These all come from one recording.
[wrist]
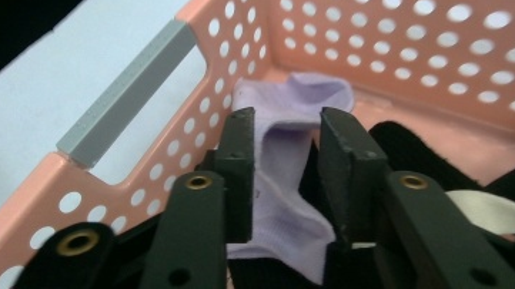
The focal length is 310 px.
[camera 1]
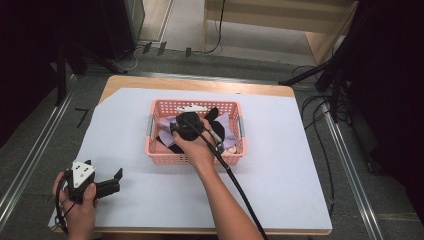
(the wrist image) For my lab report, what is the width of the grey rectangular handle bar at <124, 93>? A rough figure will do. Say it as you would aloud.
Sixteen millimetres.
